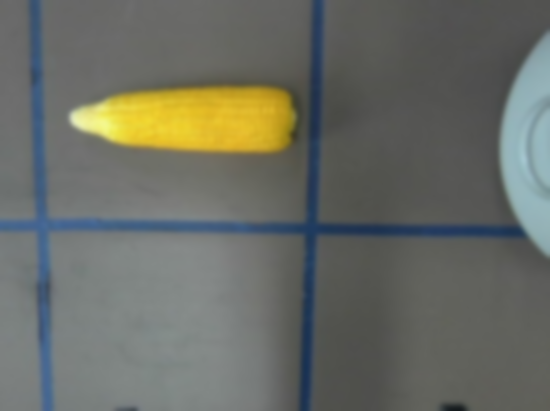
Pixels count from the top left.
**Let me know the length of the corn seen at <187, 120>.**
Roughly 18.3 cm.

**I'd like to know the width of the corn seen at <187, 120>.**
Roughly 4.7 cm.

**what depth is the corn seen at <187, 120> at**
Roughly 37.6 cm.

